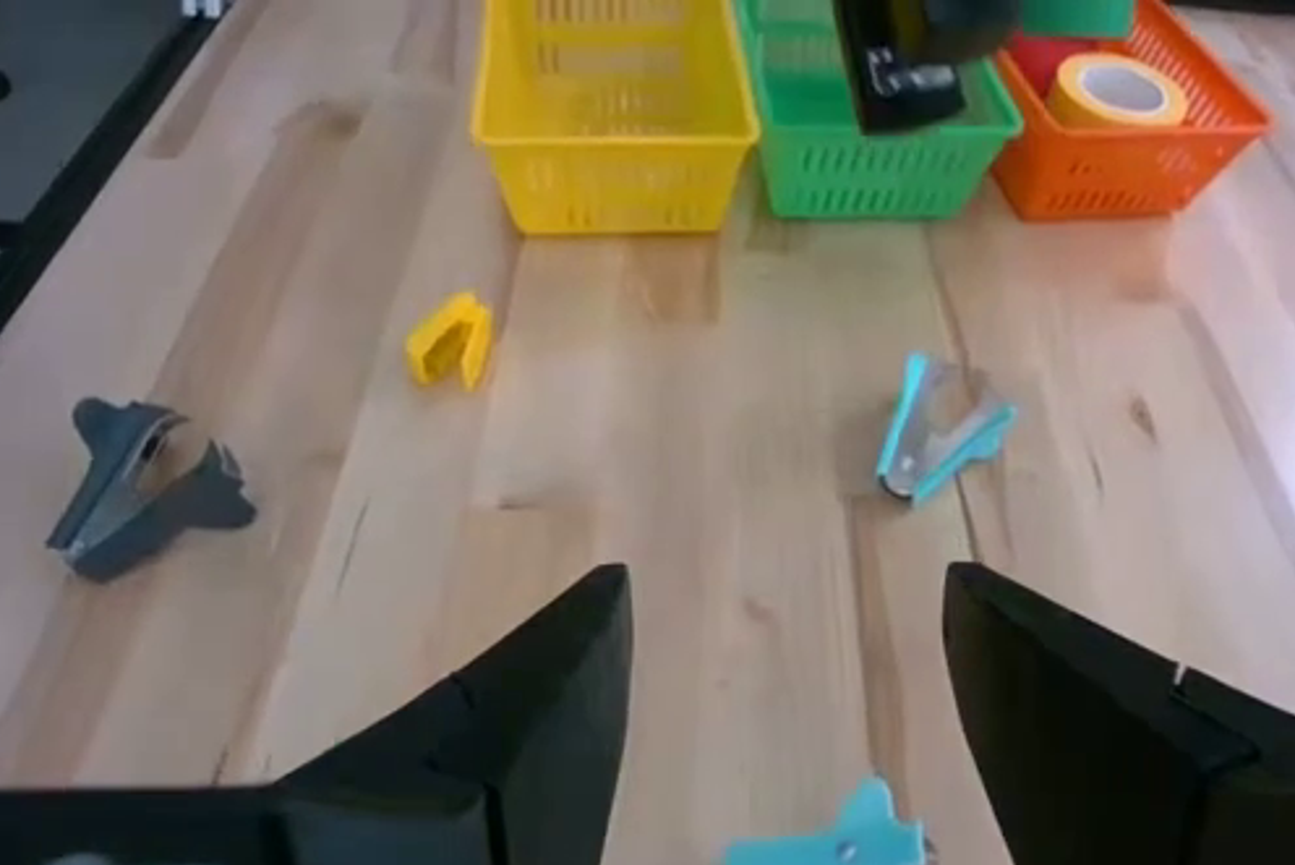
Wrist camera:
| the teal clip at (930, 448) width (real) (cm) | 4.1 |
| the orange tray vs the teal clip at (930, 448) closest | teal clip |
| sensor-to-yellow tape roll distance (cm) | 38.7 |
